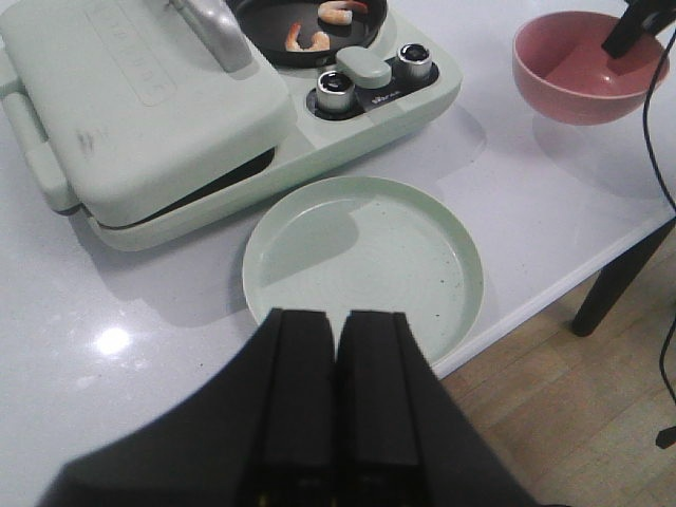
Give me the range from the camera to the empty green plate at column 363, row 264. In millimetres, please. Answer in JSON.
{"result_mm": 419}
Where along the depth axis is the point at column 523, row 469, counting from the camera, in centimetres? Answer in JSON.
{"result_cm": 107.5}
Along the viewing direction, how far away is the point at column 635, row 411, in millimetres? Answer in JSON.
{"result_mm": 1158}
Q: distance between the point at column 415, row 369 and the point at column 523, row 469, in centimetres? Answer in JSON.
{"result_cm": 114.8}
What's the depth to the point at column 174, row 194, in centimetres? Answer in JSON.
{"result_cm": 36.3}
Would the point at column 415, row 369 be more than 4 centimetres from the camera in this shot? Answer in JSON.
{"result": true}
